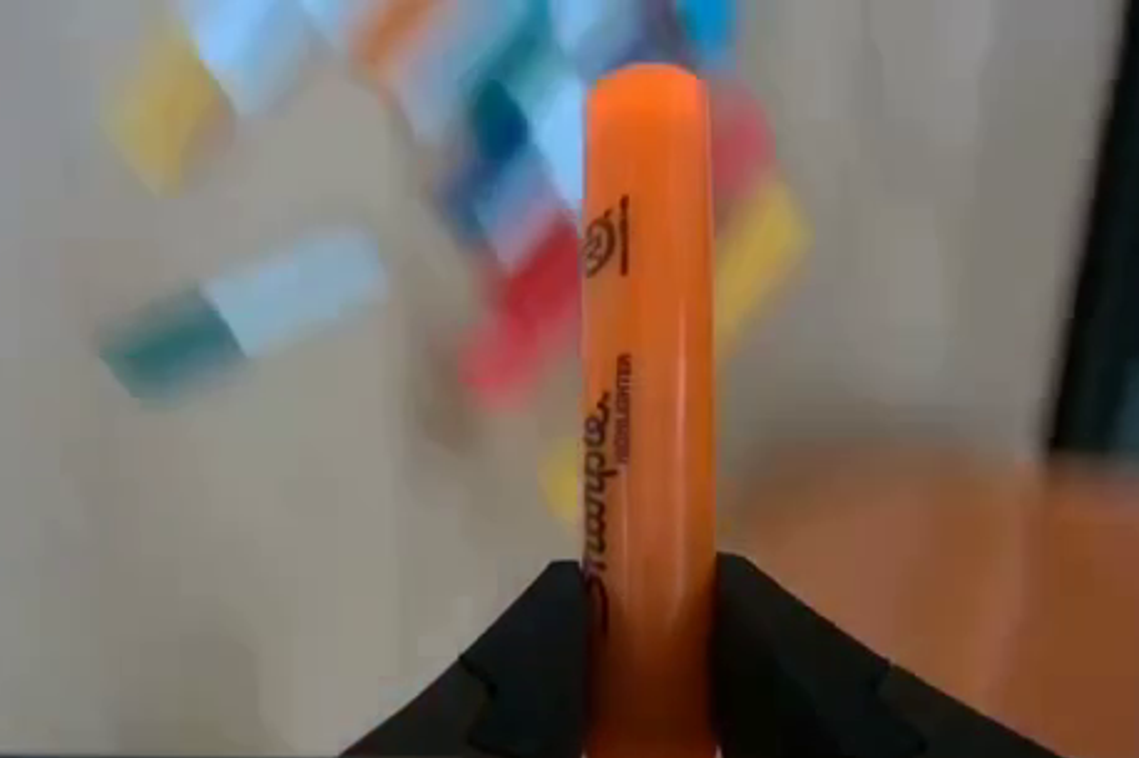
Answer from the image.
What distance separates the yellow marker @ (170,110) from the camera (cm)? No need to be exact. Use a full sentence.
The z-distance from the camera to the yellow marker @ (170,110) is 23 cm.
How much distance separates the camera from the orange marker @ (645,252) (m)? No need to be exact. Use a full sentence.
The orange marker @ (645,252) appears at a camera distance of 0.09 m.
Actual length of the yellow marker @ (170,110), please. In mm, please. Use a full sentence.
The real-world length of the yellow marker @ (170,110) comes to approximately 35 mm.
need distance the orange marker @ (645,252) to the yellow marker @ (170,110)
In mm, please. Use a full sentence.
The orange marker @ (645,252) and the yellow marker @ (170,110) are 195 mm apart.
